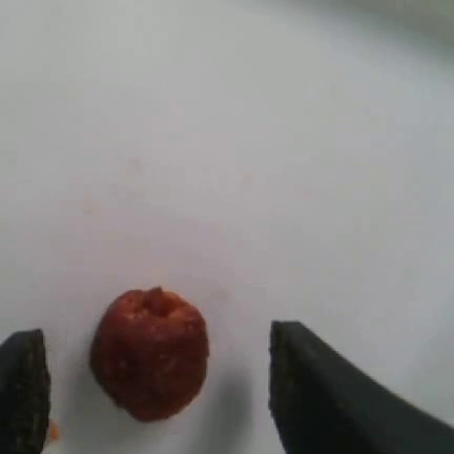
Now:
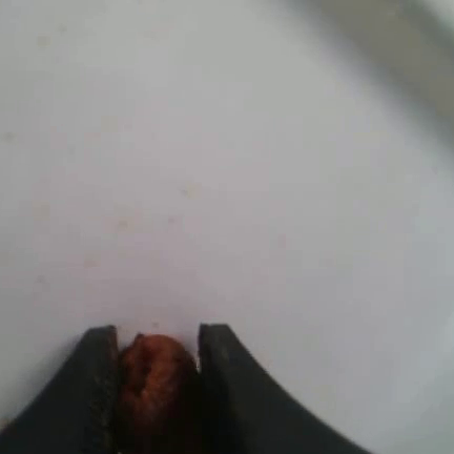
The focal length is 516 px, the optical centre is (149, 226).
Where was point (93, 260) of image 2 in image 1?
[75, 255]
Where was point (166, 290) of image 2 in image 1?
[153, 263]
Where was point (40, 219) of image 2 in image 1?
[14, 232]
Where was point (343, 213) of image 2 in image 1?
[300, 138]
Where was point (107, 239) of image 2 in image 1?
[81, 232]
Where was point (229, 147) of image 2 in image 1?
[165, 111]
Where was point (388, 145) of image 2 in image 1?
[323, 57]
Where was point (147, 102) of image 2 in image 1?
[73, 95]
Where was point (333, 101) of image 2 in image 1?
[252, 33]
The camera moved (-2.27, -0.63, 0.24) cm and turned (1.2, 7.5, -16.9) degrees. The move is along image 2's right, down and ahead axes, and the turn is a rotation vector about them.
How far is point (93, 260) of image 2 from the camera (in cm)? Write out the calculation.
In image 1: (75, 255)
Lens distortion: small
Without the rotation = (75, 255) rotated by (-1.2, -7.5, 16.9) degrees = (-2, 233)
Parallax in x = -2 - 93 = -95 px
Pixels from centre = -2 - 149 = -151 px
Depth = (focal length * move right - pixels from centre * move ahead) / parallax = (516 * (-2.27) - (-151) * 0.24) / (-95) = (-1171.32 - (-36.24)) / (-95) = -1135.08 / (-95) = 11.9 cm
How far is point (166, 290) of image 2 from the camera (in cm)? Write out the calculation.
In image 1: (153, 263)
Lens distortion: small
Without the rotation = (153, 263) rotated by (-1.2, -7.5, 16.9) degrees = (73, 264)
Parallax in x = 73 - 166 = -93 px
Pixels from centre = 73 - 149 = -76 px
Depth = (focal length * move right - pixels from centre * move ahead) / parallax = (516 * (-2.27) - (-76) * 0.24) / (-93) = (-1171.32 - (-18.24)) / (-93) = -1153.08 / (-93) = 12.4 cm
